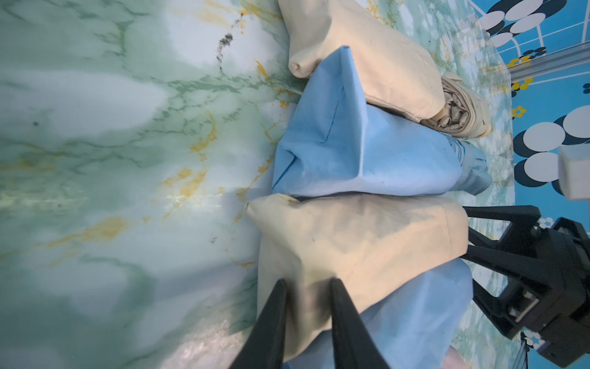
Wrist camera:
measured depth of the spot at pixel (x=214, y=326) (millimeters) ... 100
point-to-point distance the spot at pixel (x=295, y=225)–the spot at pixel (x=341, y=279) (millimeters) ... 32
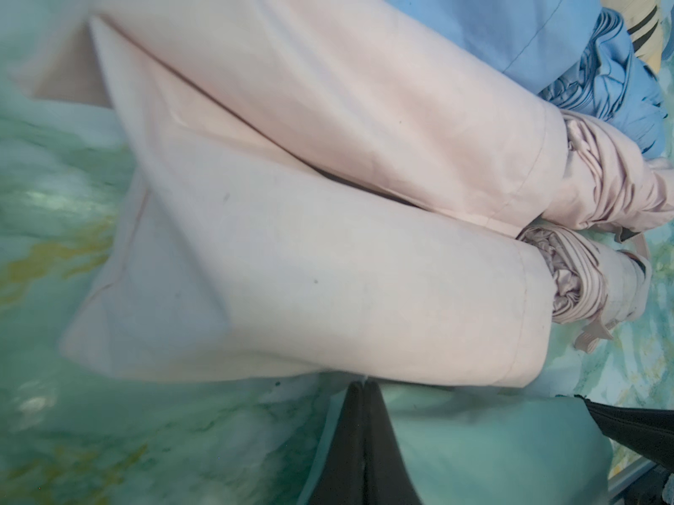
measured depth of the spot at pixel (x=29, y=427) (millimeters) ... 83
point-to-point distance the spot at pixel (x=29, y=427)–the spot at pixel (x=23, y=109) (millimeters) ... 78
